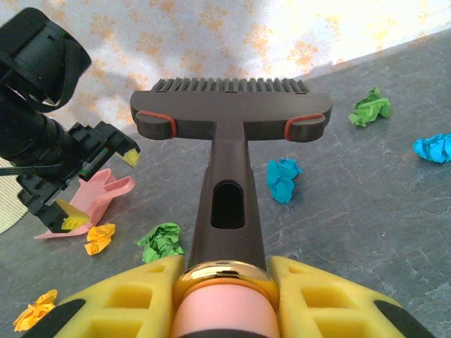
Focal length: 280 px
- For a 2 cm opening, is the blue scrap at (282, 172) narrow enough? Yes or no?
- No.
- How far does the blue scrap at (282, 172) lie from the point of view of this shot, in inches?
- 13.6 in.
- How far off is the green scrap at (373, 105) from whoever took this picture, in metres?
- 0.373 m.
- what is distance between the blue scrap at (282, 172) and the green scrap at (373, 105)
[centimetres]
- 16.0 cm.
